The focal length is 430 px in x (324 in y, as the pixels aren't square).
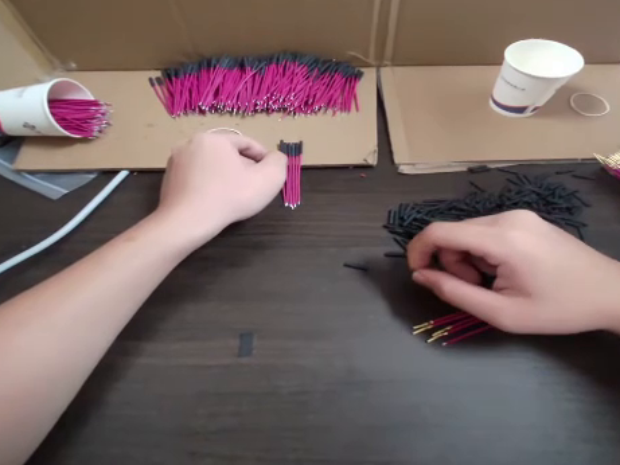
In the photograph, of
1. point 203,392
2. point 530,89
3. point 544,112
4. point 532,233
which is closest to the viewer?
point 532,233

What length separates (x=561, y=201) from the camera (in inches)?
14.94

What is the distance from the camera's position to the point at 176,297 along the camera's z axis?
359mm

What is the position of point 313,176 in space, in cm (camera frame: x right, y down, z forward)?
(0.5, -7.5, 42.3)

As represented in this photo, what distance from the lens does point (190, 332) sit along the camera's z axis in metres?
0.344

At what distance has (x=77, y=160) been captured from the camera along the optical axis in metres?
0.439

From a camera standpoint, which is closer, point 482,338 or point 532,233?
point 532,233

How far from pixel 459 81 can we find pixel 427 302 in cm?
34.6

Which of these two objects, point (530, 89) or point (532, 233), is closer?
point (532, 233)

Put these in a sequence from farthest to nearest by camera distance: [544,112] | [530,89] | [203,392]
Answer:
[544,112] → [530,89] → [203,392]

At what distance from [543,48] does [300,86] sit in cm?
25.2

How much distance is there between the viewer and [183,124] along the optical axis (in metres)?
0.452

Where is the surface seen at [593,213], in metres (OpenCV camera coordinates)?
(0.264, -0.023, 0.380)

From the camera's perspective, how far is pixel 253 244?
15.01 inches

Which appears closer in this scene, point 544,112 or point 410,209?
point 410,209

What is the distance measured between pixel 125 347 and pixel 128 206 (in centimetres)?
16.3

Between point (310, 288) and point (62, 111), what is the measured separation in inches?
13.54

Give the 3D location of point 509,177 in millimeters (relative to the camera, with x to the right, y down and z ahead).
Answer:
(201, -72, 408)

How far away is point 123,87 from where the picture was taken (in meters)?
0.488

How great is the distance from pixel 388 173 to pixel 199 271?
21.1 centimetres

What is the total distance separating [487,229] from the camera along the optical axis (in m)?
0.264

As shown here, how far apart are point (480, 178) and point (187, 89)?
0.342 metres

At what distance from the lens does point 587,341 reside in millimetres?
316
